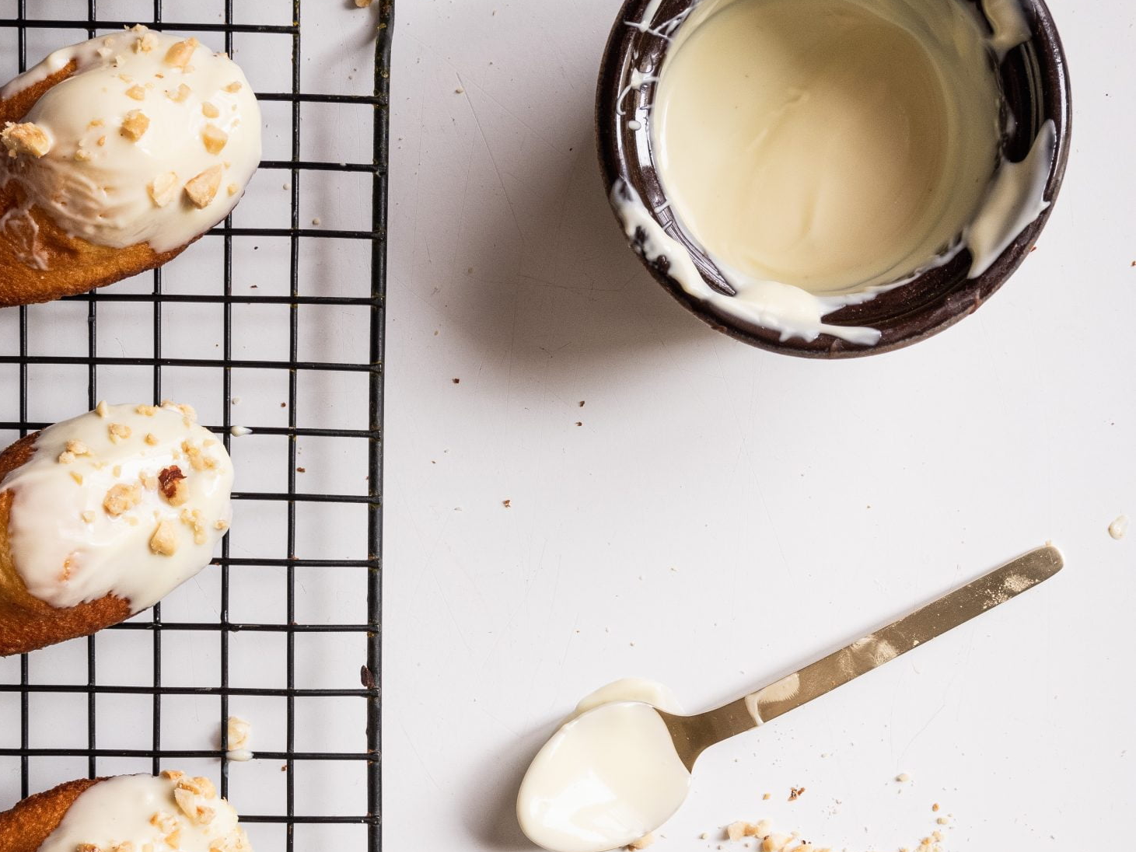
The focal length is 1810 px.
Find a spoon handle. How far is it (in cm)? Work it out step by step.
Position in the image: (864, 651)
Edge pixels: (677, 747), (1059, 556)
Span in pixels = sqrt((1059 - 677)^2 + (747 - 556)^2) = 427 px
Actual span: about 9.4 cm
Distance = focal length * actual span / span in pixels = 1810 * 9.4 / 427 = 39.8 cm
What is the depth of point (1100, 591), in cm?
40.9
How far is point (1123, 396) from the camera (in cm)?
40.6
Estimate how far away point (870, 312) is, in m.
0.358
